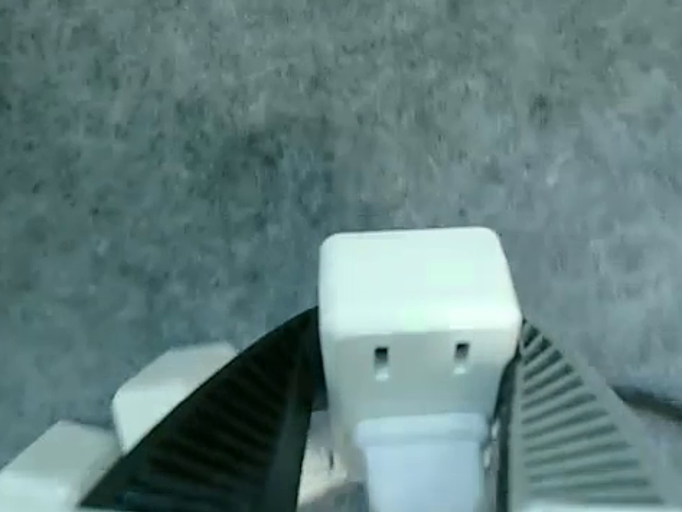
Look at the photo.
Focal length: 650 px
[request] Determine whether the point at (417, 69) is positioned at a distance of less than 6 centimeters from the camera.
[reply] No
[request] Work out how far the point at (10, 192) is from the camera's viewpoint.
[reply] 18.5 centimeters
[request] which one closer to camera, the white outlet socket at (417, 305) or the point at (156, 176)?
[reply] The white outlet socket at (417, 305)
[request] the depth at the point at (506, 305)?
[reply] 10.5 centimeters
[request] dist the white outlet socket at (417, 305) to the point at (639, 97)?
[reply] 7.9 centimeters
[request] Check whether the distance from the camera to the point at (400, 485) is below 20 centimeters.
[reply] Yes
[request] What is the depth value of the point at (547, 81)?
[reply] 14.6 centimeters
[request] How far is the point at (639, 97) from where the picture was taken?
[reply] 14.2 centimeters
